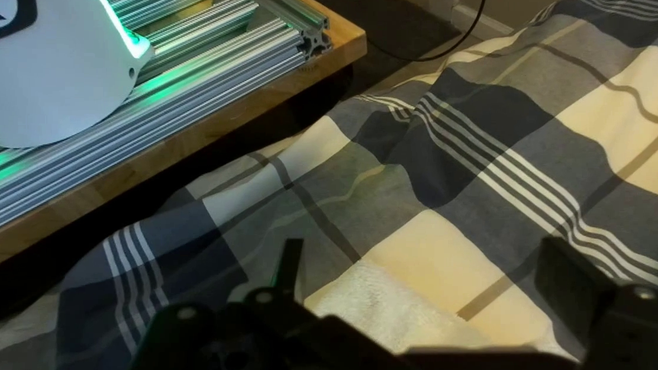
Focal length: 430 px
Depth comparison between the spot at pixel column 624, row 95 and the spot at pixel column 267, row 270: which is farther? The spot at pixel column 624, row 95.
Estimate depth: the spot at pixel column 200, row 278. 35.1 cm.
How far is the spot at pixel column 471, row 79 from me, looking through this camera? 44.0 cm.
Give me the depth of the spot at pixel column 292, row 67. 48.0 cm.
